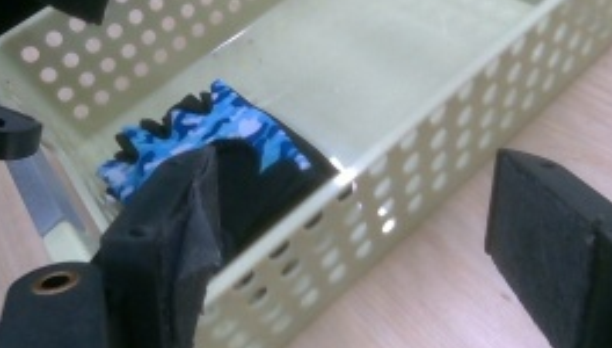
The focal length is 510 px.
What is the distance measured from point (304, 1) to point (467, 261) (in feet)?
0.709

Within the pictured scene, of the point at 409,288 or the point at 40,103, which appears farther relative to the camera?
the point at 40,103

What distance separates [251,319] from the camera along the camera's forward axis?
0.182 metres

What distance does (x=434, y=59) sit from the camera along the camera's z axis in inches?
11.35

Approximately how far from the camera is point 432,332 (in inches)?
8.23

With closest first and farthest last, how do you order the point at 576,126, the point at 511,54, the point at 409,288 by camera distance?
the point at 511,54 → the point at 409,288 → the point at 576,126

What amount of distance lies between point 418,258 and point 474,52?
129mm

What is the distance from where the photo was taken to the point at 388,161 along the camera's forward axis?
0.176 m

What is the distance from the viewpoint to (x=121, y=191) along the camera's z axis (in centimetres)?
25.4

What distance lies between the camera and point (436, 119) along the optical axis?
17.9 centimetres

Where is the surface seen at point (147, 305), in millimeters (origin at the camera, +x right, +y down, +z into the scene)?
(-22, 18, 70)

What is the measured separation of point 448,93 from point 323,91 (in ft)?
0.444

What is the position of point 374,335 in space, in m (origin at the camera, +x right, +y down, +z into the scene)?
(0.029, 0.067, 0.214)

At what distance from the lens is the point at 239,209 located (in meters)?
0.231

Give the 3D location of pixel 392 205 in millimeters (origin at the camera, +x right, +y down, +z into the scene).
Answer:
(34, 12, 201)

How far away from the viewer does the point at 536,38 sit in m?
0.195

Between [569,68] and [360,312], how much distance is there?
0.154 meters

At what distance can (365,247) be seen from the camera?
20.8 centimetres

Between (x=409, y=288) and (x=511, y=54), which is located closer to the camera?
(x=511, y=54)

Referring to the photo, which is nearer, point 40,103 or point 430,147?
point 430,147

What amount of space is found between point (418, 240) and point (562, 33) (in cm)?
10.9

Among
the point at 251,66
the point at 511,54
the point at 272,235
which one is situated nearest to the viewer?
the point at 272,235

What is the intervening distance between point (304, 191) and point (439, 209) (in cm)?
6.4
